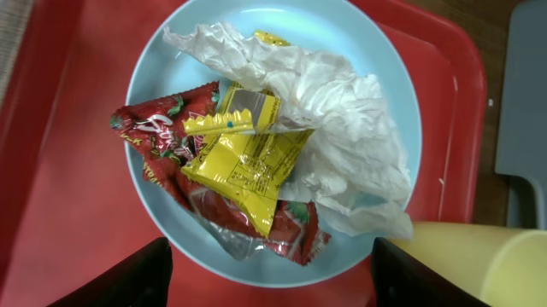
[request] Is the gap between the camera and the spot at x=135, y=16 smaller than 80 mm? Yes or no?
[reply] No
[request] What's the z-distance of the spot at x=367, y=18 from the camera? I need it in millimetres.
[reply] 178 mm
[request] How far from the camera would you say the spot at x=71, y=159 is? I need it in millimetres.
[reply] 153 mm
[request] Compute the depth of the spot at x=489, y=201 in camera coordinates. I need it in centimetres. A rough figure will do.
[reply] 23 cm
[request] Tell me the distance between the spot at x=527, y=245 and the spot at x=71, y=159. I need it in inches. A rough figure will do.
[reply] 9 in
